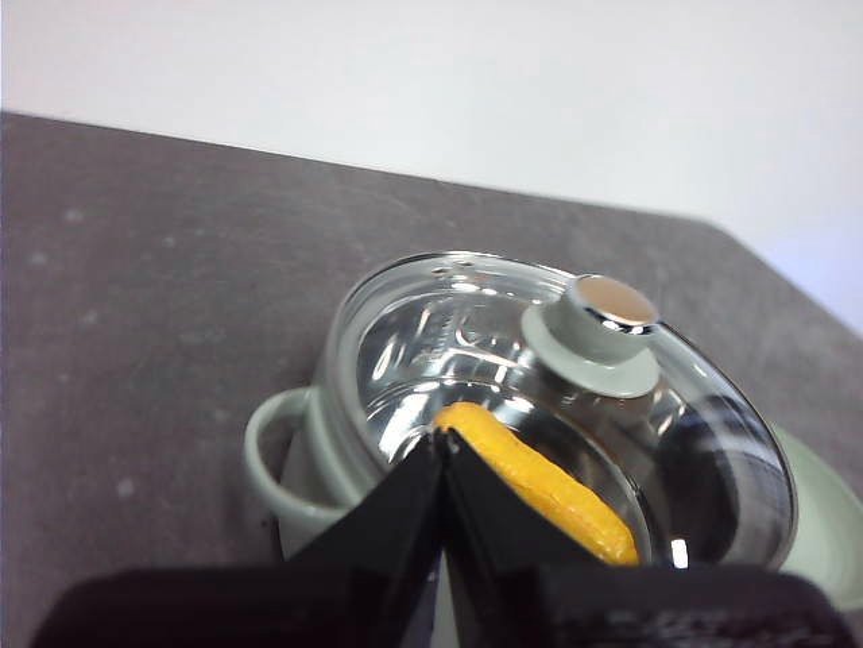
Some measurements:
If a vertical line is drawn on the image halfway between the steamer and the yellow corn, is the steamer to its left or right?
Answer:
left
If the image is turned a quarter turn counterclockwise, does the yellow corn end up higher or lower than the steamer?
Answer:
higher
